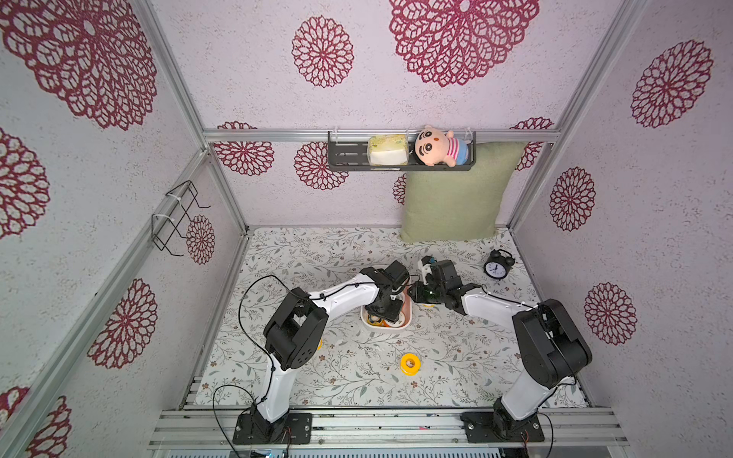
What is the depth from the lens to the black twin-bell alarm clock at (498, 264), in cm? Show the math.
Real size: about 11.5 cm
Edge pixels: (489, 276), (507, 251)
Size in pixels = sqrt((507 - 489)^2 + (276 - 251)^2) = 31 px
Focal length: about 280 px
Depth = focal length * real size / size in pixels = 280 * 11.5 / 31 = 103.9 cm
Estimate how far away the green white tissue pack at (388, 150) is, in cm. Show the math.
Real size: about 13.1 cm
Edge pixels: (368, 150), (409, 150)
Size in pixels = 409 - 368 = 41 px
Depth = focal length * real size / size in pixels = 280 * 13.1 / 41 = 89.5 cm
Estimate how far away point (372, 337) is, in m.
0.922
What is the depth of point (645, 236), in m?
0.692
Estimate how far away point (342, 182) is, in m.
1.129
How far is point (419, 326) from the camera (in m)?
0.950
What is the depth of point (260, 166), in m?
1.062
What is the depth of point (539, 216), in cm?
110.9
